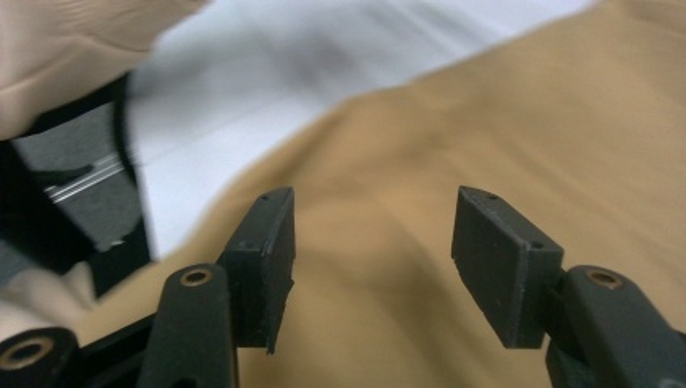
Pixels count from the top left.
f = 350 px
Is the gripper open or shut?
The gripper is open.
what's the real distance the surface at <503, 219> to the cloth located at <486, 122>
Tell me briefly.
It comes to 12.3 cm.
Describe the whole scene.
Two black gripper jaws reach in from the bottom over a large tan cloth. Behind the cloth is a white surface, and pale beige fabric shows at the upper left. A grey floor and some dark items are visible at the left edge.
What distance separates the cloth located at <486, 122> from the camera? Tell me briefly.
Its depth is about 18.7 cm.
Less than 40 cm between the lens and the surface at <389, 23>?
yep
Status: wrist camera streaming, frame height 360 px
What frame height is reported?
The reported frame height is 360 px.
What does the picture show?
It shows a black two-jaw gripper above a tan cloth on a white surface.
